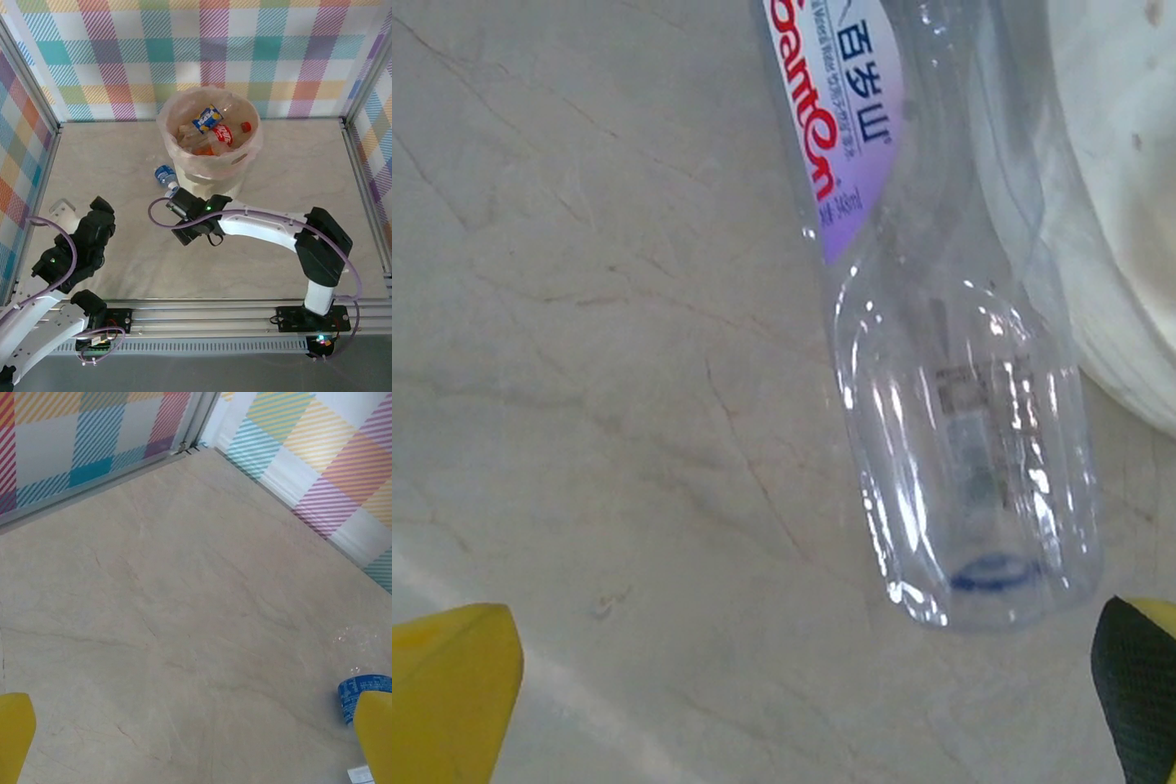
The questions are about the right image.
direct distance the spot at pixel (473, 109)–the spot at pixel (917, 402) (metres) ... 0.134
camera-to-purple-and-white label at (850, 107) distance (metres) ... 0.128
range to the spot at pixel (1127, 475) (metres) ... 0.189
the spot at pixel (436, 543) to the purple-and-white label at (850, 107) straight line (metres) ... 0.143
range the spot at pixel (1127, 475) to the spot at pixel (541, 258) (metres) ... 0.178
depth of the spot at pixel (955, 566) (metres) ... 0.152
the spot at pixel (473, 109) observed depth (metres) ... 0.165
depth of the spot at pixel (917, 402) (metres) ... 0.138
